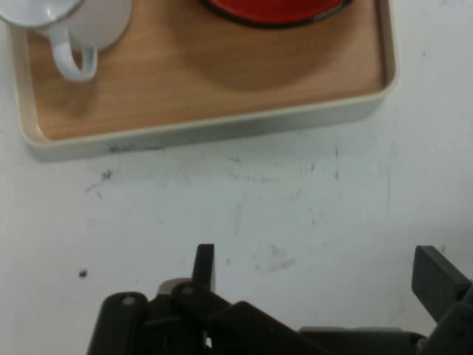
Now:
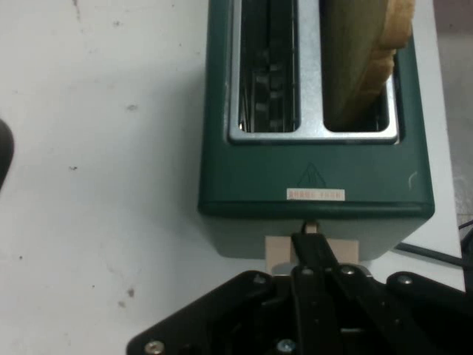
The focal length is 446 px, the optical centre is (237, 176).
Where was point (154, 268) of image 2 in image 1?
out of view
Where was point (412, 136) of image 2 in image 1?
out of view
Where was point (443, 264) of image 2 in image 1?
out of view
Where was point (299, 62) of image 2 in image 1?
out of view
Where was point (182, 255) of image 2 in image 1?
out of view
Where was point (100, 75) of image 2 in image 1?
out of view
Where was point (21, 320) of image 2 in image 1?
out of view
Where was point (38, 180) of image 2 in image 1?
out of view
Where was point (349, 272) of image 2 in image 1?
on the gripper
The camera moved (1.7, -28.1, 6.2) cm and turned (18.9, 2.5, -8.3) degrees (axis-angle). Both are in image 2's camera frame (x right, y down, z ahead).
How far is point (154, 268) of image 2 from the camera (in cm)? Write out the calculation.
In image 1: out of view, so can't triangulate
Estimated depth ≈ 38.9 cm
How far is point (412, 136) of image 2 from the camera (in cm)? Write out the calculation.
In image 1: out of view, so can't triangulate
Estimated depth ≈ 24.6 cm
